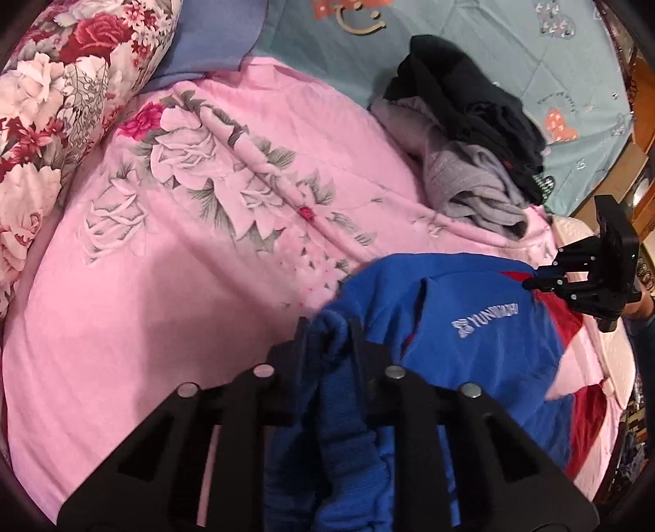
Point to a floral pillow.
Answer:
[53, 102]

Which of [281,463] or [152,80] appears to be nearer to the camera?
[281,463]

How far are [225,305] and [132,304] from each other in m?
0.06

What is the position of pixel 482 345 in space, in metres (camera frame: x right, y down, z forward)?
(0.123, 0.067, 0.165)

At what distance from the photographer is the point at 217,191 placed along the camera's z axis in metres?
0.17

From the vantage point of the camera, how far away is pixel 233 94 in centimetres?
22.6

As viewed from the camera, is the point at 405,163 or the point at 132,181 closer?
the point at 132,181

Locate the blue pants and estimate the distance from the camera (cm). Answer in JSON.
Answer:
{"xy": [471, 352], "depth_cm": 16.0}

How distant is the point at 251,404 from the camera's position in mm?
62

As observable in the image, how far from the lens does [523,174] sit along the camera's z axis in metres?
0.25

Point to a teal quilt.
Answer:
(471, 49)

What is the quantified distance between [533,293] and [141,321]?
360 millimetres

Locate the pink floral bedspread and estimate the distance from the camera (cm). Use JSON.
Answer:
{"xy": [184, 254], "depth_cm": 13.9}

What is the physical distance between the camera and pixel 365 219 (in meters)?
0.21

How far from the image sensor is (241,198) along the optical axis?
0.579ft

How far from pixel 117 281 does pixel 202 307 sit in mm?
59

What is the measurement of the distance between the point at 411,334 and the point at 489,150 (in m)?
0.21

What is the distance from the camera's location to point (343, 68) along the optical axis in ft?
1.05

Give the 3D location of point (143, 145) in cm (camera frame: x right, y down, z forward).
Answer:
(-15.8, -10.0, 15.9)

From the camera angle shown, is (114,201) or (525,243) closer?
(114,201)

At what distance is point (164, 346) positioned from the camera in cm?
10.9
